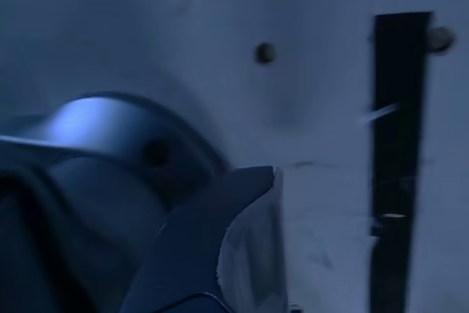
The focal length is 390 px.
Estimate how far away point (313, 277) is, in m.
0.204
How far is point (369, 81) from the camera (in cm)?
14.9
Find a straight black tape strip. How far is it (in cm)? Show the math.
Pixel: (397, 167)
Opposite edges: (373, 167), (418, 169)
Size in the image = √((418 − 373)² + (169 − 167)²) = 45 px
Actual size ≈ 1.9 cm
Depth = focal length × actual size ÷ size in the image = 390 × 1.9 ÷ 45 = 16.5 cm
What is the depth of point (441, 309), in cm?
19.5
